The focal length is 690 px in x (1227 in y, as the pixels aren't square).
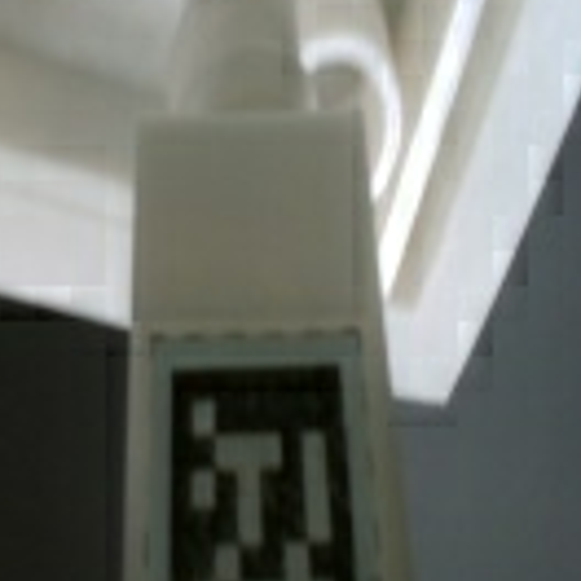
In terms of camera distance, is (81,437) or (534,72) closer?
(534,72)

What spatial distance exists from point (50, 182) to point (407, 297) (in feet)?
0.315

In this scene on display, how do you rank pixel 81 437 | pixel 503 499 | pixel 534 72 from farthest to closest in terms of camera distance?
pixel 503 499
pixel 81 437
pixel 534 72

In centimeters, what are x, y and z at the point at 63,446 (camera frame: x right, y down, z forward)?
(-8.2, 3.2, 24.3)

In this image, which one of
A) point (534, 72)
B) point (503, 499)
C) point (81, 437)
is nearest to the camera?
point (534, 72)

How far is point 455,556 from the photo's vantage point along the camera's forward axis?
28.9cm

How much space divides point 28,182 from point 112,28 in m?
0.031

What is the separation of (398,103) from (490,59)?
2.1cm

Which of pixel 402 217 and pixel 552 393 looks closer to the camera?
pixel 402 217

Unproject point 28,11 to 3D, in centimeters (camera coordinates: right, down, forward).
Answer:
(-6.5, -3.9, 17.0)

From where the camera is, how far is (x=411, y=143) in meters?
0.172

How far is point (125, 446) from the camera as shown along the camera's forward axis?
246 mm

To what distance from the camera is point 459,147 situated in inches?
6.92

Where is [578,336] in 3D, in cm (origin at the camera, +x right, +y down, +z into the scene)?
(9.6, 0.9, 24.5)

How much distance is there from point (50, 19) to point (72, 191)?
2.7 centimetres

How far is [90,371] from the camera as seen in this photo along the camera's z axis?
0.753 ft

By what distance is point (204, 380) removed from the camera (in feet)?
0.245

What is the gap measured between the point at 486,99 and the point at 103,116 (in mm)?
91

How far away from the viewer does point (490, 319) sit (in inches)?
9.34

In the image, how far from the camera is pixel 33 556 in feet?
0.872

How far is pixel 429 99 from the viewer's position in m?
0.166

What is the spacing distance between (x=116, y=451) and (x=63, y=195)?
0.311 feet
